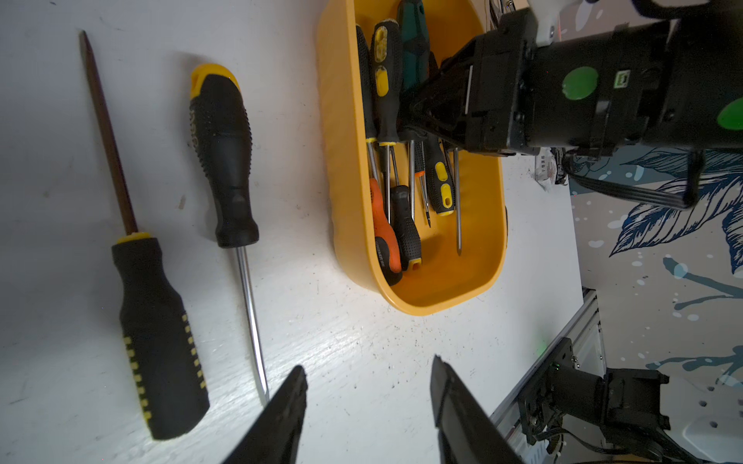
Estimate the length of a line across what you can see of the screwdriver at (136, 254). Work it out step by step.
Physical span ≈ 18.6 cm
Edges: (80, 40), (183, 433)
Apparent span = √((183 − 80)² + (433 − 40)²) = 406 px
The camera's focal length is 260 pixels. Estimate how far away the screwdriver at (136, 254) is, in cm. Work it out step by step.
Depth = focal length × physical span ÷ apparent span = 260 × 18.6 ÷ 406 = 11.9 cm
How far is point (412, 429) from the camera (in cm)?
24.6
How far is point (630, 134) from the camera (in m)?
0.117
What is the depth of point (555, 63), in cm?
13.3
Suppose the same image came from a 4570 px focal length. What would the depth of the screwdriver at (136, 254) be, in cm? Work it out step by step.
Depth = focal length × physical span ÷ apparent span = 4570 × 18.6 ÷ 406 = 209.4 cm
